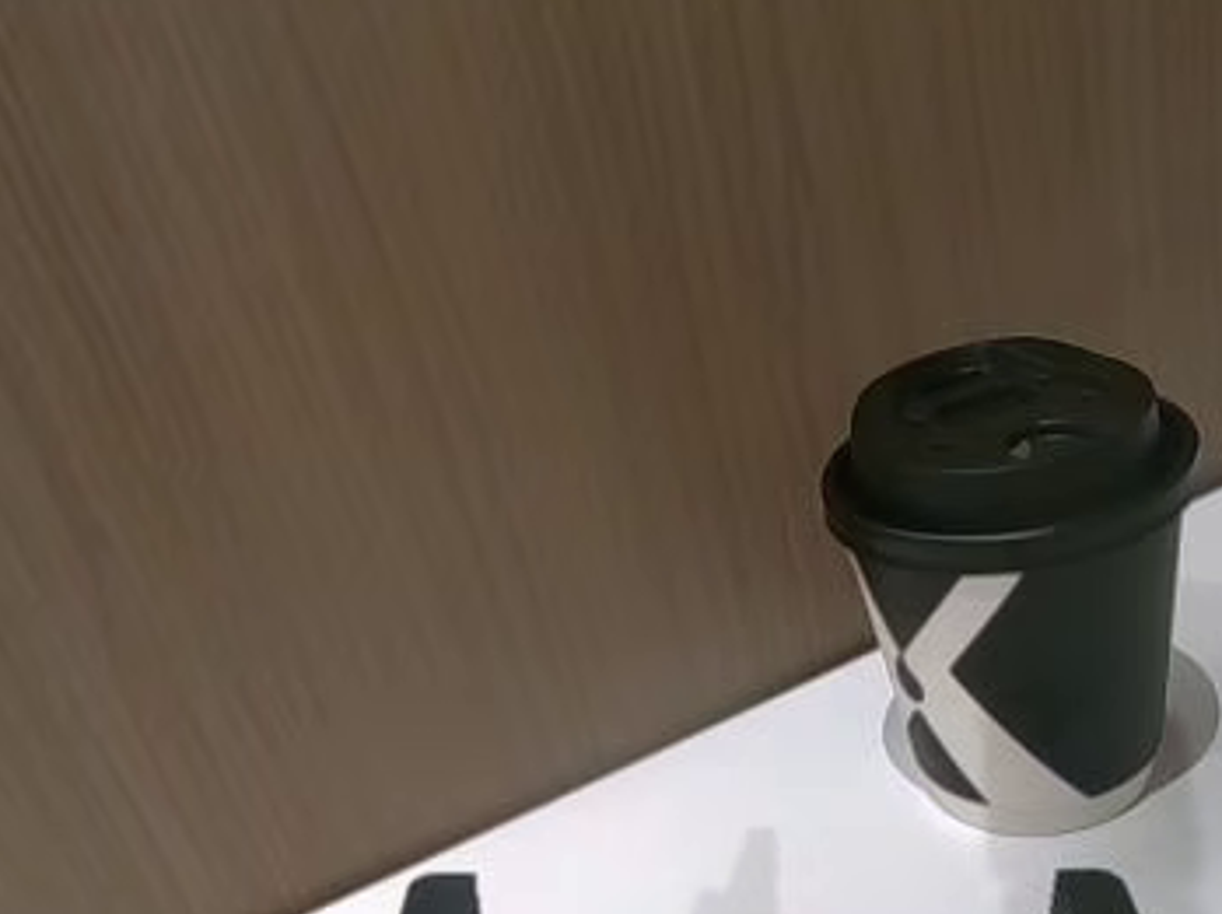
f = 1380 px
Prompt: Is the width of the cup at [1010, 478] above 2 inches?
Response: Yes.

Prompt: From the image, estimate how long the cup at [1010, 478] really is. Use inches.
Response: The physical length of the cup at [1010, 478] comes to roughly 4.8 inches.

